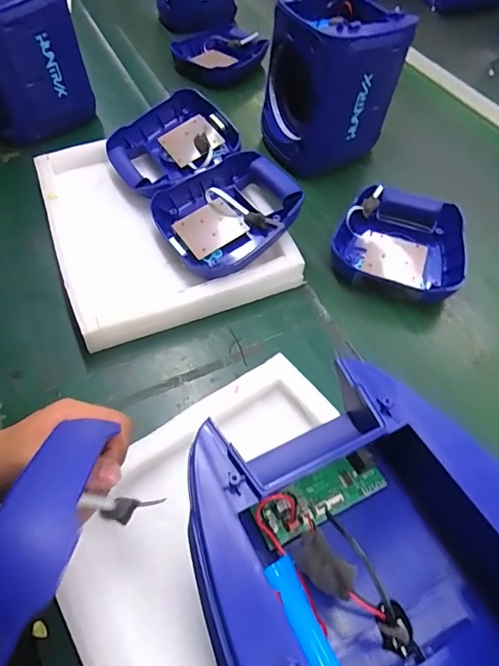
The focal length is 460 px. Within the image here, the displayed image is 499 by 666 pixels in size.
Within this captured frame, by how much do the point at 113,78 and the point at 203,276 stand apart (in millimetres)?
652

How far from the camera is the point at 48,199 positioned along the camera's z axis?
63.6cm

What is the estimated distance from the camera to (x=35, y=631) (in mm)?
394

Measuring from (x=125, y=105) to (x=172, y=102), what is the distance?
314mm

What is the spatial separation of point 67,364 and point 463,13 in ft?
4.388

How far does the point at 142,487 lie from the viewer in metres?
0.436

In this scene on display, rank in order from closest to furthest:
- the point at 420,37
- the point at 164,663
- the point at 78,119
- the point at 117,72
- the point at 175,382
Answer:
the point at 164,663
the point at 175,382
the point at 78,119
the point at 117,72
the point at 420,37

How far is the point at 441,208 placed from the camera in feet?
2.202

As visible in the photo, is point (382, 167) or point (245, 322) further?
point (382, 167)

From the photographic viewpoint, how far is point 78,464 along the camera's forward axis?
0.276 m

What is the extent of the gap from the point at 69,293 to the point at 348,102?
1.532ft

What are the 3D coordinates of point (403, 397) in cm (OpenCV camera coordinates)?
(8.8, 3.6, 27.9)

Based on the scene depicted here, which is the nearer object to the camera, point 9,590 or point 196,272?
point 9,590

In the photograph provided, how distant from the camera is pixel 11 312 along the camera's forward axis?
58.2 cm

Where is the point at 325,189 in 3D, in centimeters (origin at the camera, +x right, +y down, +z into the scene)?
(12.5, -24.0, 76.9)

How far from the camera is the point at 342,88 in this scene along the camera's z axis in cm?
63.0

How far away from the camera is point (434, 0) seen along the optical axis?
116.2 centimetres

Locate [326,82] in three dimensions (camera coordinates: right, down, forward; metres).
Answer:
(0.106, -0.347, 0.631)

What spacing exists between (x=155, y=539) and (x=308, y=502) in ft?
0.652

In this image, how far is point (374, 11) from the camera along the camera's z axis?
2.200ft

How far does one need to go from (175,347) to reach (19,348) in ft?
0.626

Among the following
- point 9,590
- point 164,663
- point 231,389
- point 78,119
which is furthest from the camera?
point 78,119

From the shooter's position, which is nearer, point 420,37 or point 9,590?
point 9,590
